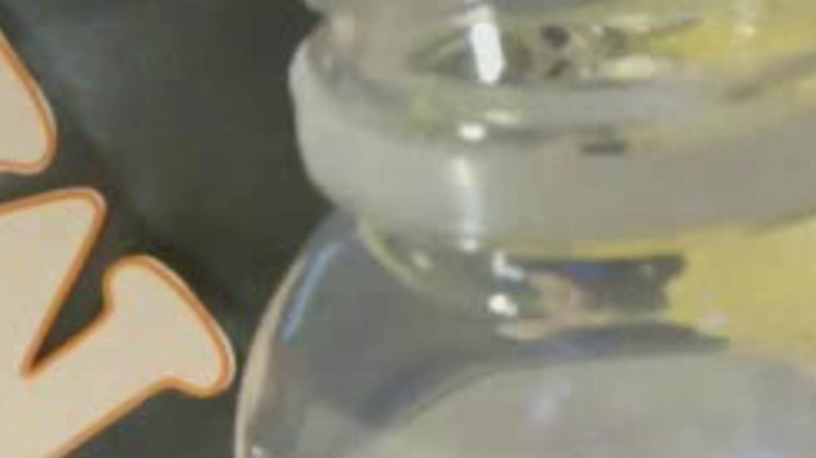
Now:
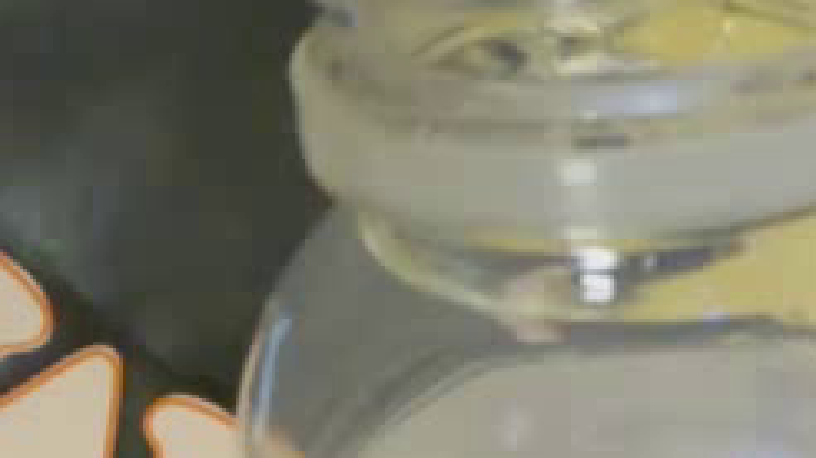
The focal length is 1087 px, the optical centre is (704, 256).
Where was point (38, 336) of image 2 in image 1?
[35, 162]
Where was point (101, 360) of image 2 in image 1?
[86, 202]
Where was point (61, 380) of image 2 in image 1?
[41, 210]
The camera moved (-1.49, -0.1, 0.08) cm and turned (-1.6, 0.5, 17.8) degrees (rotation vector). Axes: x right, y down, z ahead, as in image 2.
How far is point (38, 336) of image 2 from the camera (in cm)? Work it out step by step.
In image 1: (35, 162)
Lens distortion: too large to triangulate
Estimated depth: about 61.1 cm
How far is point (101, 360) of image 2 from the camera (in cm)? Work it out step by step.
In image 1: (86, 202)
Lens distortion: too large to triangulate
Estimated depth: about 62.5 cm
